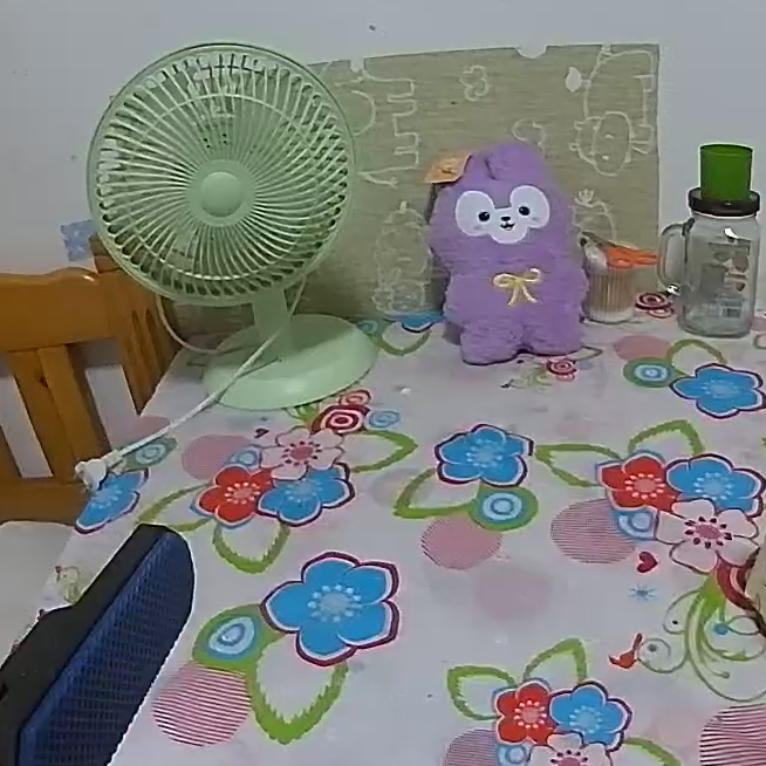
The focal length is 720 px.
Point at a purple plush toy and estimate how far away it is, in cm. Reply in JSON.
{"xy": [510, 254], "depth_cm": 67.5}
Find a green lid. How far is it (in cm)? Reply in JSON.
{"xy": [725, 173], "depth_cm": 64.7}
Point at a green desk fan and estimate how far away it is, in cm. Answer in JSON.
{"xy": [234, 223], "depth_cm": 52.0}
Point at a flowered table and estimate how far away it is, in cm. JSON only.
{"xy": [387, 633], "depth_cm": 38.8}
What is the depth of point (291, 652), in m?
0.37
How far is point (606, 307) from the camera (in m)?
0.75
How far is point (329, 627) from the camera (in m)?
0.39
